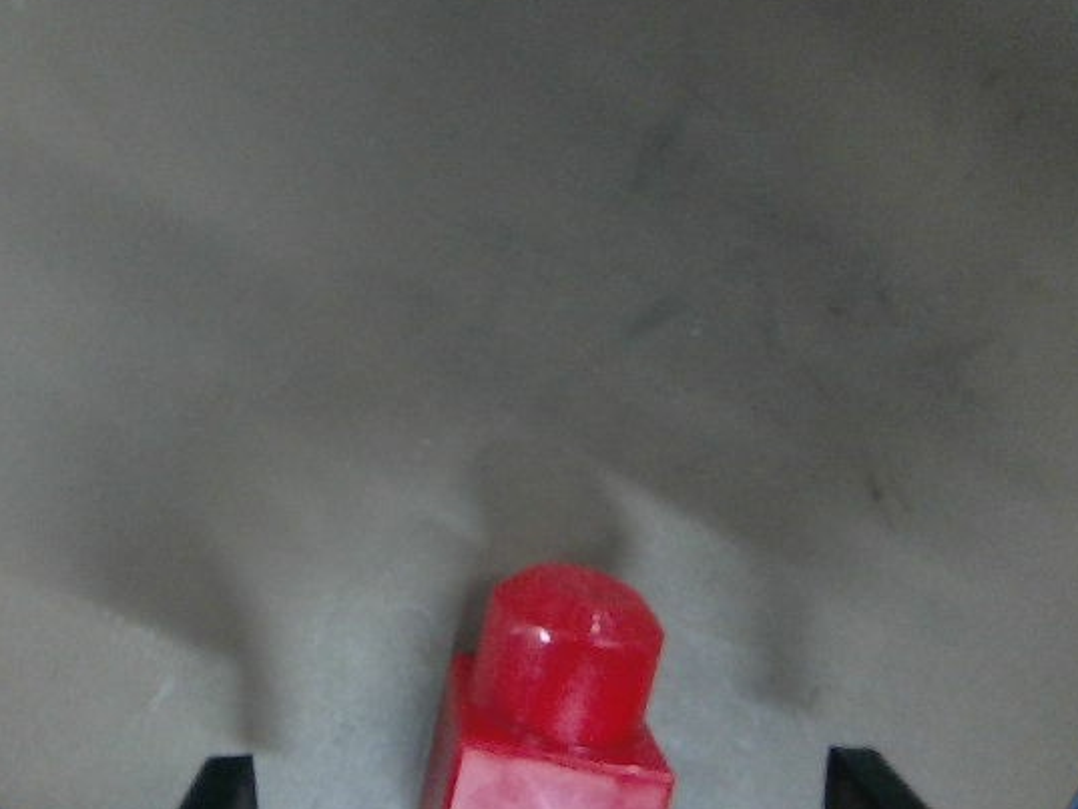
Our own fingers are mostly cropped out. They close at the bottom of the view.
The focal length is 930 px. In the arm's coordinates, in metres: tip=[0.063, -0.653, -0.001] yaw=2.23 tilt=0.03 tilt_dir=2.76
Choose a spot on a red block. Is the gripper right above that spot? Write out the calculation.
Red block: pixel (549, 787)
Spot straight below the gripper: (534, 771)
Offset right in the image ~ -0.001 m
Offset up in the image ~ 0.012 m
Image right, in the arm's axes = (cos(yaw), sin(yaw)) = (cos(2.23), sin(2.23)) = (-0.612, 0.790)
Image up, in the arm's axes = (-sin(yaw), cos(yaw)) = (-0.790, -0.612)
Move = offset right * image right + offset up * image up = -0.001 * (-0.612, 0.790) + 0.012 * (-0.790, -0.612) = (-0.009, -0.008) m
Target = tip + move = (0.063, -0.653) + (-0.009, -0.008) = (0.054, -0.661) m
Distance to move = sqrt((-0.009)**2 + (-0.008)**2) = 0.012 m
Lined up (within 0.02 m)? 0.012 < 0.02, so yes
